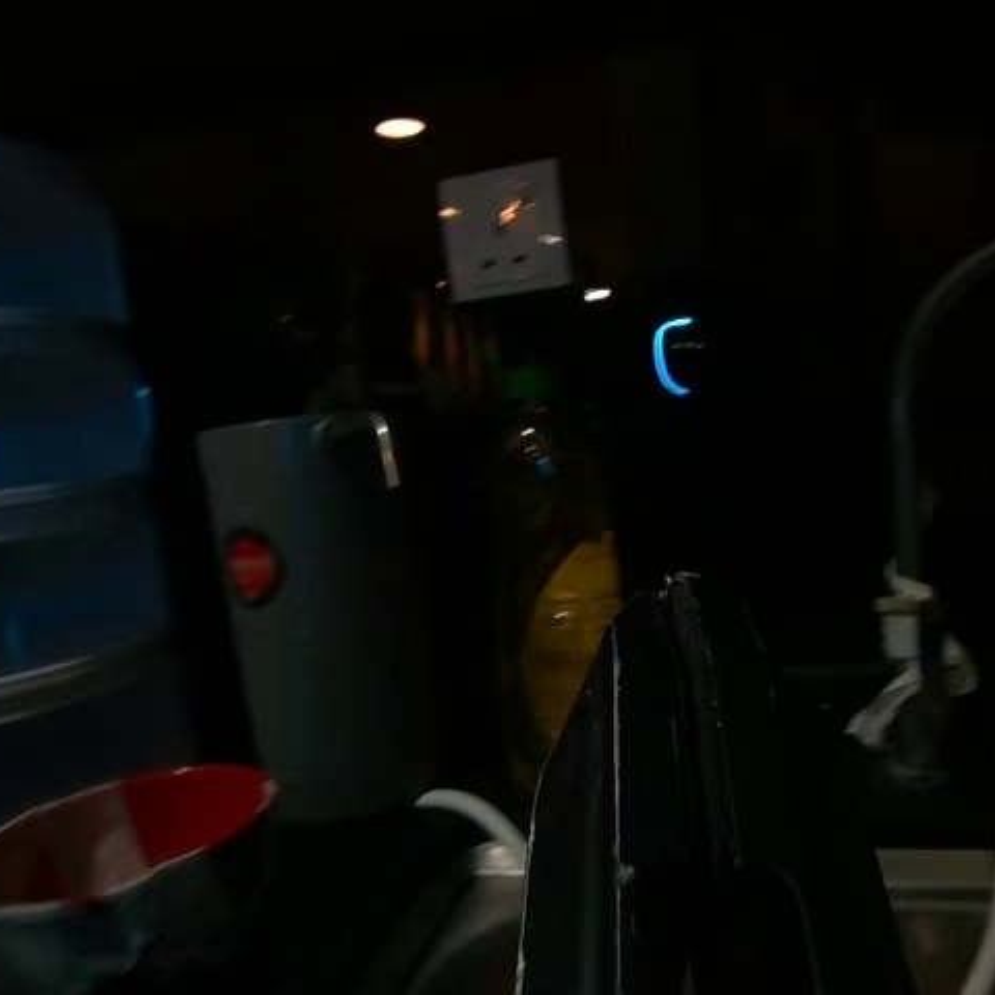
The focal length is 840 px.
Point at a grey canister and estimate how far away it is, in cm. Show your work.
Location: (303, 488)
Opposite edges: (292, 418), (360, 814)
Size in the image = √((360 - 292)² + (814 - 418)²) = 402 px
Actual size ≈ 23.4 cm
Distance = focal length · actual size / size in the image = 840 · 23.4 / 402 = 48.9 cm
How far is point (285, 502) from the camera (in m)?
0.471
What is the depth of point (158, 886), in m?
0.317
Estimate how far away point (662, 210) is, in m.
0.534
